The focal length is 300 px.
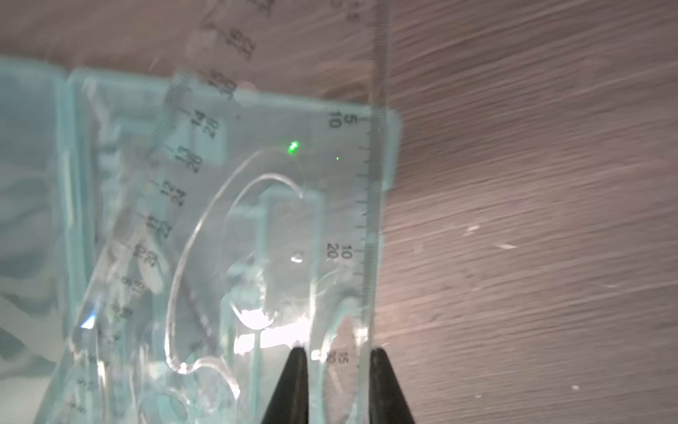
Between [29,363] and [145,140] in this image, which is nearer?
[145,140]

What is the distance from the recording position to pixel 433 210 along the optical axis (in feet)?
0.455

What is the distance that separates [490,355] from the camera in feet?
0.503

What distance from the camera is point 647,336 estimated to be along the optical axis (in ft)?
0.459

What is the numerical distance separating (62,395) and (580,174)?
0.992 feet

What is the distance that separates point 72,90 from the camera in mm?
144

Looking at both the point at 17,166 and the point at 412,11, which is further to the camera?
the point at 17,166

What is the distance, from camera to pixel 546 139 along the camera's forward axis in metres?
0.124

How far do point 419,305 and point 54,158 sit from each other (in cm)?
19.5

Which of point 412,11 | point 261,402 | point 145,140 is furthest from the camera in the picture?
point 261,402

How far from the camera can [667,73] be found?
11.2 centimetres

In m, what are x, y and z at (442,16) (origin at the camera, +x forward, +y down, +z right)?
(0.118, -0.075, 0.043)

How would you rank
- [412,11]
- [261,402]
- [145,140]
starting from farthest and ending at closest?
[261,402], [145,140], [412,11]

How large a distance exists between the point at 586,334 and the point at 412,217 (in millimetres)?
100

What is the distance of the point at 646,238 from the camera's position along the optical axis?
0.423 ft

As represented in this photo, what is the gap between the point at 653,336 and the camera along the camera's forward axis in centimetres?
14.0

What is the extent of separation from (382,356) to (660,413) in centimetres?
16.6

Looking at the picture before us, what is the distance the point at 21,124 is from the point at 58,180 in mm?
30

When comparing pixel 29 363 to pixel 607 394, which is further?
pixel 29 363

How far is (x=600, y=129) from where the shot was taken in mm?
121

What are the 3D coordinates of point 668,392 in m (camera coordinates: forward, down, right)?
(0.145, 0.081, 0.161)

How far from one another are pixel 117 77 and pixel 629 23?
0.219m

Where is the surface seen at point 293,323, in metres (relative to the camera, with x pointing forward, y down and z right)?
(0.162, 0.054, -0.023)
